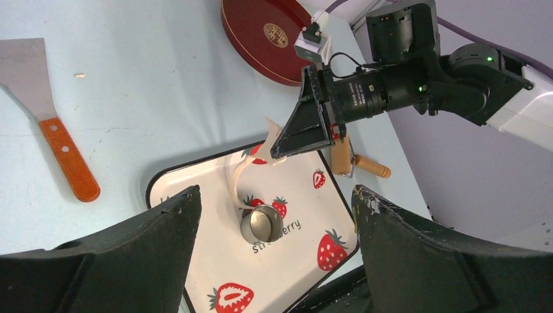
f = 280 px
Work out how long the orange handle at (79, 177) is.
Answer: 11.6 cm end to end.
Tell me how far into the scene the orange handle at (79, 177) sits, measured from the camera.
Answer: About 33.5 cm from the camera.
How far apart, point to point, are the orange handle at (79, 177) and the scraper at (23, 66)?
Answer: It's about 16.5 cm.
